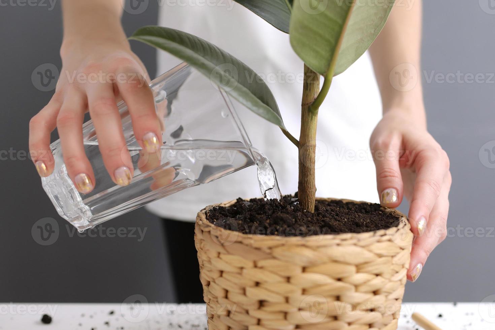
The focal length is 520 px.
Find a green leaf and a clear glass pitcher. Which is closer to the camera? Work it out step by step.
Green leaf: pixel (215, 68), depth ≈ 36.2 cm
Clear glass pitcher: pixel (178, 158), depth ≈ 44.7 cm
Comparison: 36.2 < 44.7
Answer: green leaf
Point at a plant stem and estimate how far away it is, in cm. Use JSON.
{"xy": [308, 140], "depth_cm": 41.7}
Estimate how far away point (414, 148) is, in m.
0.528
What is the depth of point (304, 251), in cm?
33.7
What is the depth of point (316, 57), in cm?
35.6
